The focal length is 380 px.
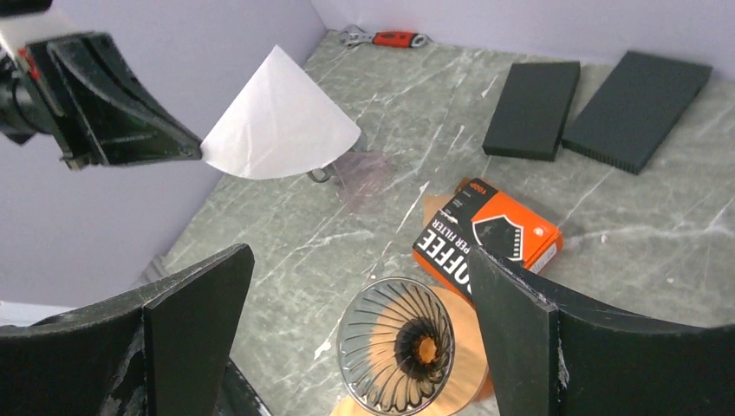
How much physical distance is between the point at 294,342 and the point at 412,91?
0.496 meters

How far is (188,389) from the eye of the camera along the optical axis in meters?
0.100

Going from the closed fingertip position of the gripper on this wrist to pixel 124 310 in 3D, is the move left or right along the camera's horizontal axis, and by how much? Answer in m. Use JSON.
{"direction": "left", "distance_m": 0.048}

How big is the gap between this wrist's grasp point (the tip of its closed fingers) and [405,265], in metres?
0.427

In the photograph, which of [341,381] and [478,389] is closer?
[478,389]

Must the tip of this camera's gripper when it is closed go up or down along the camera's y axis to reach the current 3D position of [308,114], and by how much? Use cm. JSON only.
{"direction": "up", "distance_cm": 9.8}

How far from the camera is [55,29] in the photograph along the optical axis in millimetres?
285

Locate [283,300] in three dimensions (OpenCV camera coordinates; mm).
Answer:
(-156, 162, 649)

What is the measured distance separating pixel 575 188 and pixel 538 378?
1.552 ft

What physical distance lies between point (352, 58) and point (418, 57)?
17.8cm

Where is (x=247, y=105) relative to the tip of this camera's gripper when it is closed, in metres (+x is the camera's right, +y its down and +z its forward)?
(-0.098, -0.101, 0.158)

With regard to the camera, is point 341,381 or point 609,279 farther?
point 341,381

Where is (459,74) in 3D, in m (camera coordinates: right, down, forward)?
(0.155, -0.238, 0.680)

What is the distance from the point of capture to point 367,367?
1.115 ft

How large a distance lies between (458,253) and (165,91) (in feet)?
2.221

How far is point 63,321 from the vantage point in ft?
0.243

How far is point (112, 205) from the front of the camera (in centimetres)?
77.3

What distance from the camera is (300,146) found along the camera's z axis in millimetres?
333

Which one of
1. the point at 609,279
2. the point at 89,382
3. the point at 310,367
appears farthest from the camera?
the point at 310,367

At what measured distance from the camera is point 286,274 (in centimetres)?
67.1

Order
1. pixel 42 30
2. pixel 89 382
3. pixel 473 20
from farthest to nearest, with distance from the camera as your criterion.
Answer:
pixel 473 20, pixel 42 30, pixel 89 382

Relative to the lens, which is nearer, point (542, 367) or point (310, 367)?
point (542, 367)

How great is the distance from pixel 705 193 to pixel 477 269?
44.8 centimetres

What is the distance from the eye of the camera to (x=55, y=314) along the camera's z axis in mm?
768

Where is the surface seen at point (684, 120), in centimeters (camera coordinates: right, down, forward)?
(39.0, -10.8, 46.8)

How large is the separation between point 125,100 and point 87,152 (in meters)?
0.059

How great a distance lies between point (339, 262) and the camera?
2.055 feet
